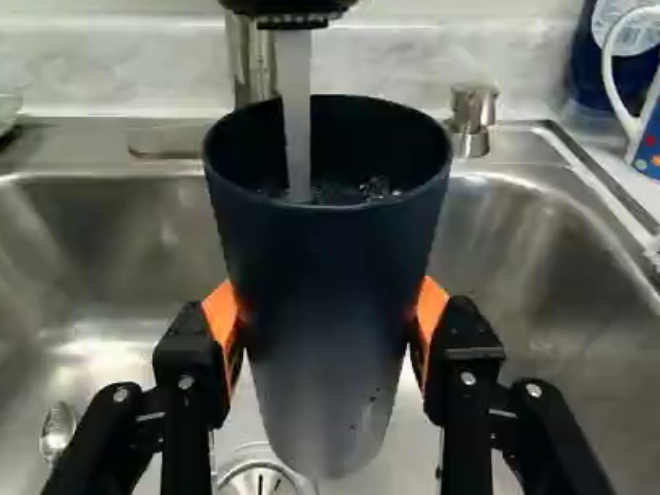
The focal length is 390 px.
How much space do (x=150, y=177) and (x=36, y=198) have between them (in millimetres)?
109

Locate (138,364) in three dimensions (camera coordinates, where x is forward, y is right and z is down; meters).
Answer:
(0.414, -0.201, 0.121)

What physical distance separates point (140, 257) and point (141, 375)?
0.406ft

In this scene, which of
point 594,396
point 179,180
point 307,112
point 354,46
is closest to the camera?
point 307,112

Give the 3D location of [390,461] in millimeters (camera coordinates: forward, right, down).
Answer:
(364, 53, 189)

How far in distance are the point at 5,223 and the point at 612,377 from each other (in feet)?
1.649

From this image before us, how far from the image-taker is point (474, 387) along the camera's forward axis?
0.412 feet

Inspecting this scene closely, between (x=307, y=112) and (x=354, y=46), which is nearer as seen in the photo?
(x=307, y=112)

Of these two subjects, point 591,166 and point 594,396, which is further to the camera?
point 591,166

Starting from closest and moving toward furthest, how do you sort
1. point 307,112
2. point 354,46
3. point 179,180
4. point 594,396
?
point 307,112, point 594,396, point 179,180, point 354,46

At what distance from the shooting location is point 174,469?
103mm

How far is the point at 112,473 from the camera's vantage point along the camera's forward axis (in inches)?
4.46

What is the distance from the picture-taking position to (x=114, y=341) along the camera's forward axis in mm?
421

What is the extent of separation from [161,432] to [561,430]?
0.114 m

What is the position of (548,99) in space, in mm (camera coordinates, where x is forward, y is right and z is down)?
(416, 240, -163)

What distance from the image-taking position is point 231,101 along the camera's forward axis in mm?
417

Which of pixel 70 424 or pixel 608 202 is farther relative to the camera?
pixel 70 424

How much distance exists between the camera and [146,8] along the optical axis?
0.377m

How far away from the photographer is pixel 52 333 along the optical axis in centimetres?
40.7

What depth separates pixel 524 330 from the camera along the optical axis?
1.233ft

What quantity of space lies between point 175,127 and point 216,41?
9.9 cm

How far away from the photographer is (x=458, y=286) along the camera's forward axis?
40.6cm

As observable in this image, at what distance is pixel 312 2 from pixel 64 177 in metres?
0.326
